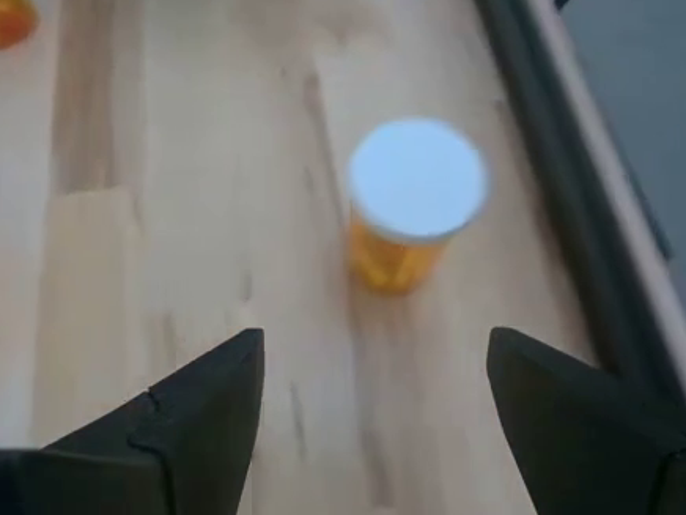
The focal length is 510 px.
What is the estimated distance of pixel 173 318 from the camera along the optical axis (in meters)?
0.208

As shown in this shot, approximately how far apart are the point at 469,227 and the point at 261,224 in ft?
0.310

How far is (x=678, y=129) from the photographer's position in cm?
137.7

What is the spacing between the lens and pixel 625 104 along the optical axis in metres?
1.400

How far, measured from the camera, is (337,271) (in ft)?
0.728

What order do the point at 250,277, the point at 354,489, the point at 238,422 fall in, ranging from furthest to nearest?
the point at 250,277, the point at 354,489, the point at 238,422

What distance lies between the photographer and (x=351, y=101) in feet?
0.852

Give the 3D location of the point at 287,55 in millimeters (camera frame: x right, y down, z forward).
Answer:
(-30, -106, 269)

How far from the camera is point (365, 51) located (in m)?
0.274

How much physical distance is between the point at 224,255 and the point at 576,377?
167mm

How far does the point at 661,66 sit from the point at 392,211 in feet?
5.474

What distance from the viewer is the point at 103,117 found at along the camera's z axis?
0.245 metres

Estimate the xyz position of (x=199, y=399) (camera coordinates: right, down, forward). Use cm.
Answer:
(-2.0, 2.0, 7.1)

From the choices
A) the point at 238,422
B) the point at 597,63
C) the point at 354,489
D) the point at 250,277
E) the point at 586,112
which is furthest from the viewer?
the point at 597,63

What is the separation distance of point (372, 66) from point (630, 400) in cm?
23.3

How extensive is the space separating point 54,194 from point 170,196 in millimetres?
52

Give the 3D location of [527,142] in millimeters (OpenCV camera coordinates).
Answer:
(92, -57, 256)

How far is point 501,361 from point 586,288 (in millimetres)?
144

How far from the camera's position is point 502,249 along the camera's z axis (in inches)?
9.12

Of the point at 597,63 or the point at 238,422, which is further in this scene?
the point at 597,63

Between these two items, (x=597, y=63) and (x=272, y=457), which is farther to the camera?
(x=597, y=63)

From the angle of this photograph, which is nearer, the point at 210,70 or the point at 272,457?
the point at 272,457

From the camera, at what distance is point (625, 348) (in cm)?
20.3
